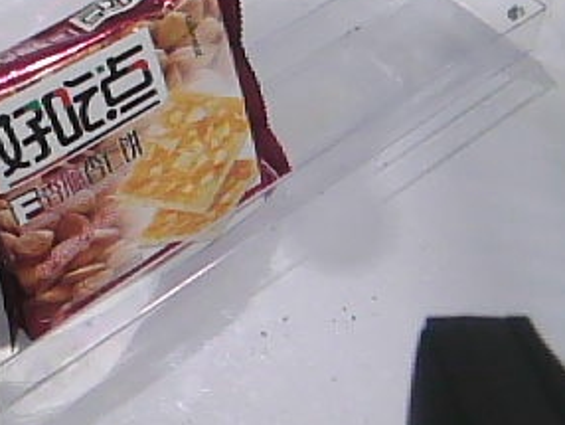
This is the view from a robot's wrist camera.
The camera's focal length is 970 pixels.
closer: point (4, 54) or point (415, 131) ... point (4, 54)
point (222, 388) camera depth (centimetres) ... 41.6
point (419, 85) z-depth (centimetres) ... 52.0
